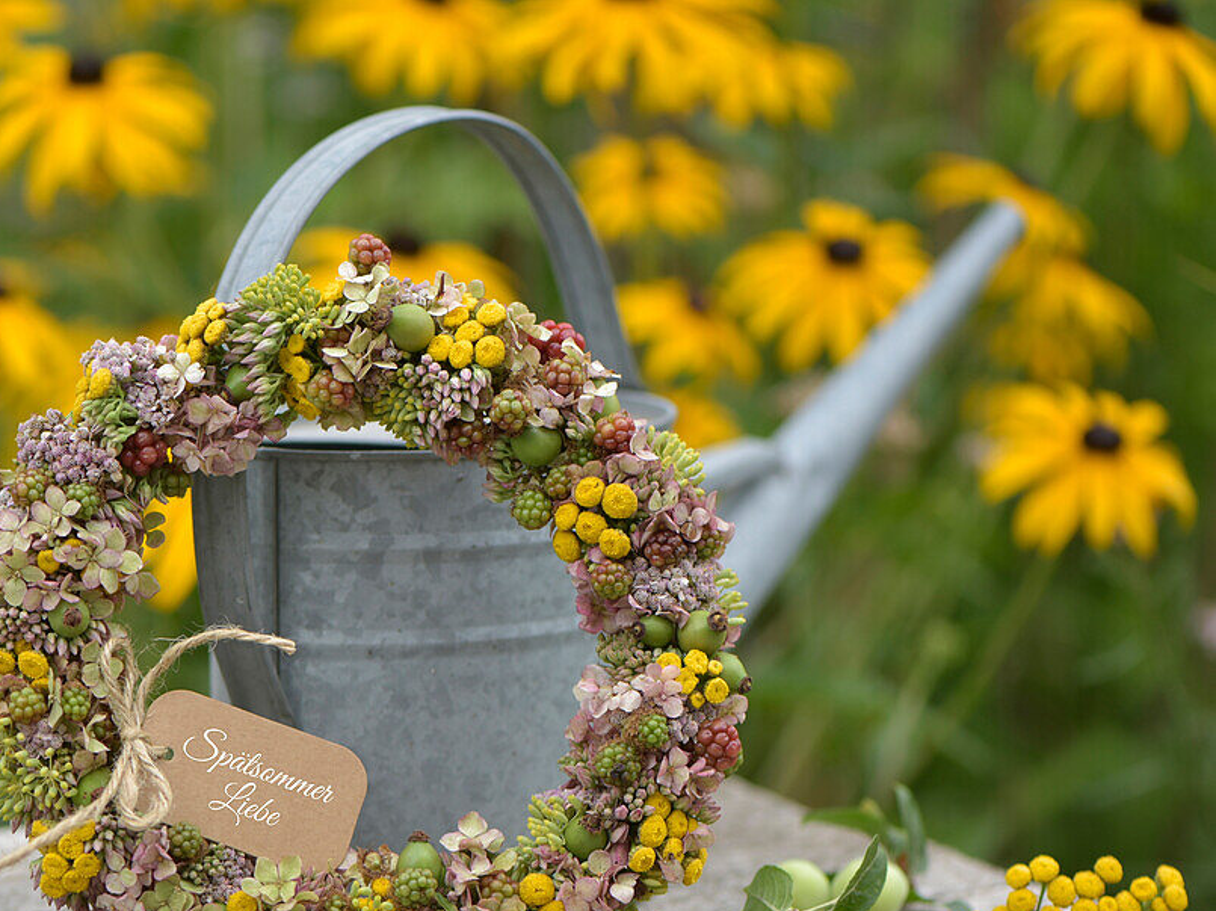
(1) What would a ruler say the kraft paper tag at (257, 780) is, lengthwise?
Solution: 7.2 centimeters
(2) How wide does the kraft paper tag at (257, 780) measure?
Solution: 4.0 centimeters
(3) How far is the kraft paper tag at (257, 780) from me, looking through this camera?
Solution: 78.0 centimeters
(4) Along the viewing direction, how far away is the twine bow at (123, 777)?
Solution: 75.4 centimeters
